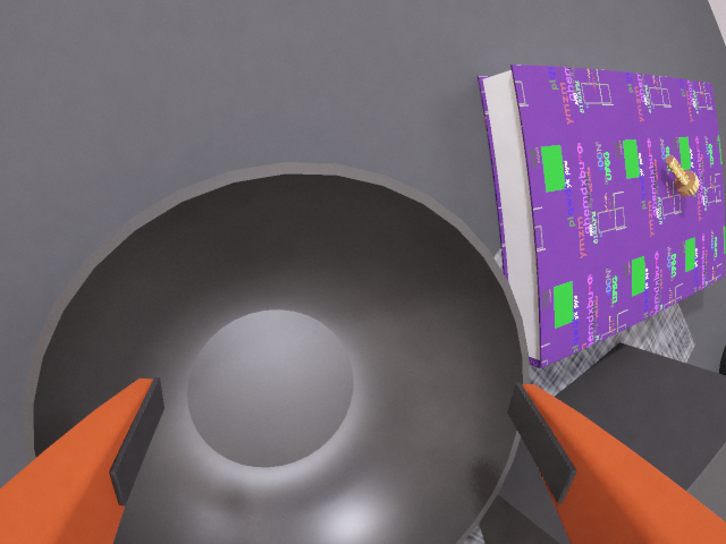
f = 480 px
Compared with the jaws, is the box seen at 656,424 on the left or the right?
Right

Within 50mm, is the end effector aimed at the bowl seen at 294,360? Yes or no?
Yes

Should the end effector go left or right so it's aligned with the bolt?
Right

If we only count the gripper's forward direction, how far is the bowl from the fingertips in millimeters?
59mm

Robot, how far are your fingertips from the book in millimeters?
158mm

